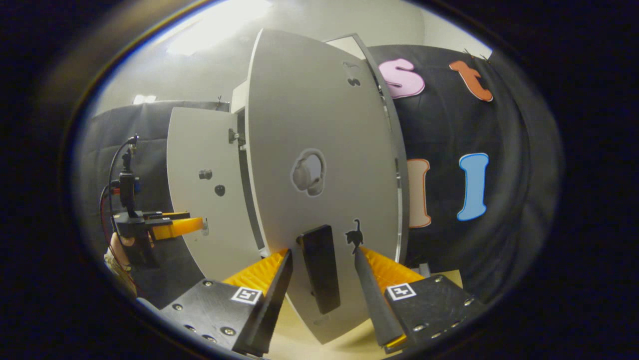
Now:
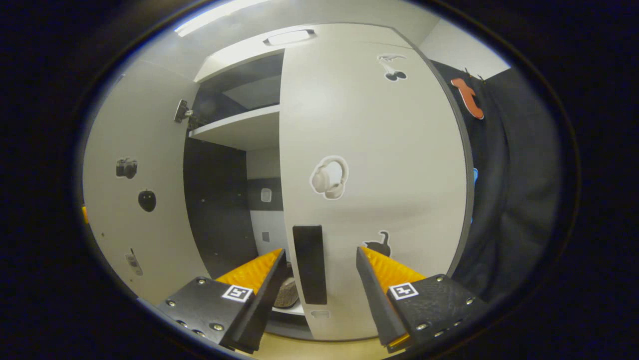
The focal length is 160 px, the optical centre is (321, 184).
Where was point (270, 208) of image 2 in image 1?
hidden
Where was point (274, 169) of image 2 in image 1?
hidden
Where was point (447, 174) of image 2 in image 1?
[378, 164]
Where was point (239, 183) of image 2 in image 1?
hidden
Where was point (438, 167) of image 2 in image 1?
[370, 159]
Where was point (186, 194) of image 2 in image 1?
[243, 184]
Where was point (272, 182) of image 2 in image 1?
hidden
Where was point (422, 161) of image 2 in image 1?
[357, 157]
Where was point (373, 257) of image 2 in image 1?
on the gripper
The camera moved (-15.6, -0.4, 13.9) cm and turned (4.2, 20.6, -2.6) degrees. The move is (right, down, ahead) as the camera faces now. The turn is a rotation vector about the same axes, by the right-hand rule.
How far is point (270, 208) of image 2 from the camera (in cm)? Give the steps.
In image 1: hidden, so can't triangulate
Depth by eye ≈ 50.9 cm
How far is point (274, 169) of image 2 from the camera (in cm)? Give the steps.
In image 1: hidden, so can't triangulate
Depth by eye ≈ 50.2 cm
